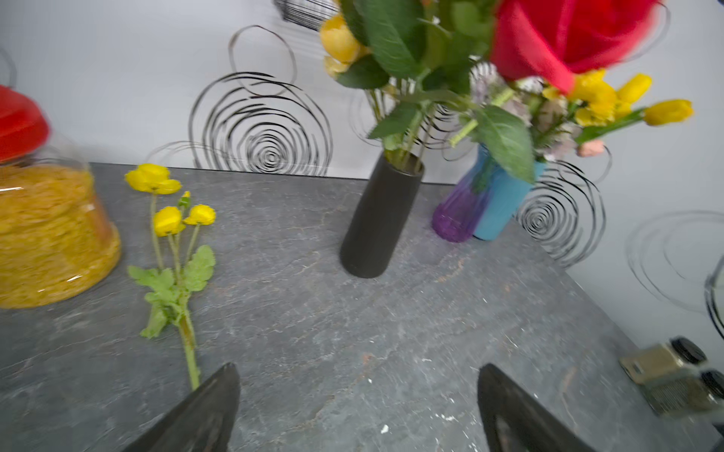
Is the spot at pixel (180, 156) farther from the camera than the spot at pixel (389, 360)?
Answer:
Yes.
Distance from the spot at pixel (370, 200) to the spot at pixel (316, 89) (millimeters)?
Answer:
The Euclidean distance from the spot at pixel (316, 89) to the spot at pixel (370, 200) measures 330 mm.
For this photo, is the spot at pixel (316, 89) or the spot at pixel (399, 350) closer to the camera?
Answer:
Between the spot at pixel (316, 89) and the spot at pixel (399, 350), the one closer to the camera is the spot at pixel (399, 350).
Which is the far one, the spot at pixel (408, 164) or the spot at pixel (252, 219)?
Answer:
Between the spot at pixel (408, 164) and the spot at pixel (252, 219), the greater distance from the camera belongs to the spot at pixel (252, 219).
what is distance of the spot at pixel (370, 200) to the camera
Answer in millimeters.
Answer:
Along the camera's viewing axis, the spot at pixel (370, 200) is 381 mm out.
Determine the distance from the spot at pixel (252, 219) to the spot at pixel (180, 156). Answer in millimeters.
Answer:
The spot at pixel (252, 219) and the spot at pixel (180, 156) are 231 mm apart.
